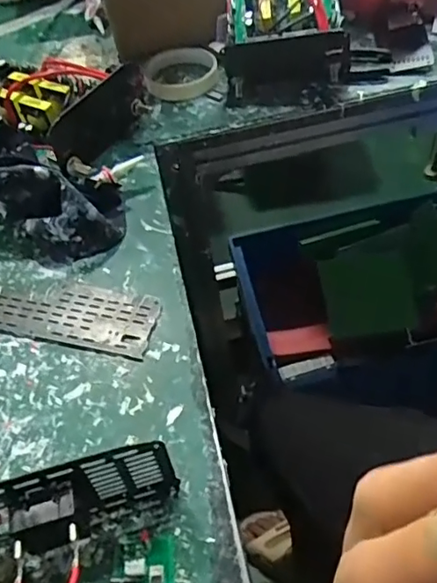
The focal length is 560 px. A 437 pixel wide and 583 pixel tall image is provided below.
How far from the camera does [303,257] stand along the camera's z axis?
3.583 feet

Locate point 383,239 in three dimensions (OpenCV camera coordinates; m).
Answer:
(0.321, -0.102, 1.073)

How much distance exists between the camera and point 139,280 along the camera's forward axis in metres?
0.462

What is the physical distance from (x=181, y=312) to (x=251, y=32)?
35.8 centimetres

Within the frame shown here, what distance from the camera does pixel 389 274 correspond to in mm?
1058

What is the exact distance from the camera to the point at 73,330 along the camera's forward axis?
43.7 cm

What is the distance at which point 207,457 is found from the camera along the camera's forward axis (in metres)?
0.370

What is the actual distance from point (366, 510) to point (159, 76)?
23.41 inches

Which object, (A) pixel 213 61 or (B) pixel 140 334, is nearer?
(B) pixel 140 334

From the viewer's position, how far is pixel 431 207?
1095 millimetres

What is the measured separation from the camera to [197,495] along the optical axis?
357 millimetres

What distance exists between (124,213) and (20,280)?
0.111 meters

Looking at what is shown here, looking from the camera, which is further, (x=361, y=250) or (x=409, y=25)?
(x=361, y=250)

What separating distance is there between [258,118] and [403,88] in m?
0.158

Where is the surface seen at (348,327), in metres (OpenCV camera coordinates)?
(0.245, 0.067, 1.051)

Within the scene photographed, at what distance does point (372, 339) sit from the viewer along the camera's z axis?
3.403 feet

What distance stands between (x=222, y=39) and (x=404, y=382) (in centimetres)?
64.7

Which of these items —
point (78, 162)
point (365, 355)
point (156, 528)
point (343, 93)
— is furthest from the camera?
point (365, 355)

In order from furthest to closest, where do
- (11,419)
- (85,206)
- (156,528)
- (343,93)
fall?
1. (343,93)
2. (85,206)
3. (11,419)
4. (156,528)

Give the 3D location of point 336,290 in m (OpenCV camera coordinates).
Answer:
(0.226, -0.003, 1.068)

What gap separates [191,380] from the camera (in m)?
0.405

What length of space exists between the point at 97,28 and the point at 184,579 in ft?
2.217

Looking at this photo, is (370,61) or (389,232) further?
(389,232)
